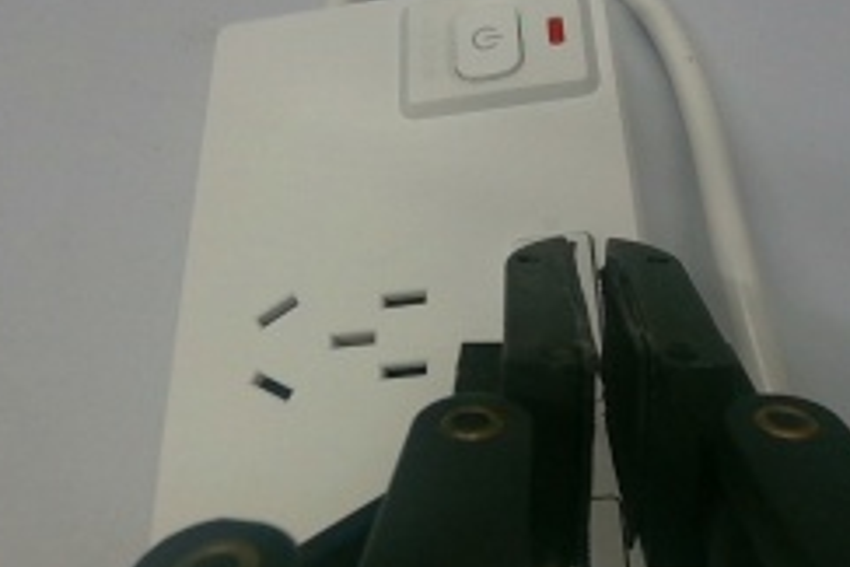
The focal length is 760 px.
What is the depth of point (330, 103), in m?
0.152
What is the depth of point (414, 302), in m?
0.131
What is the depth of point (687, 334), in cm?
7.9
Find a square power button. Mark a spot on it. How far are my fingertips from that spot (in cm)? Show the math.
Where the fingertips would meet: at (580, 302), depth ≈ 11.2 cm
Square power button: at (498, 43), depth ≈ 14.8 cm
Ahead = object depth - fingertip depth = 14.8 - 11.2 = 3.6 cm
Right of the fingertips ≈ -1.3 cm
Down from the fingertips ≈ -4.8 cm
Distance = √(ahead² + right² + down²) = √(3.6² + (-1.3)² + (-4.8)²) = 6.1 cm
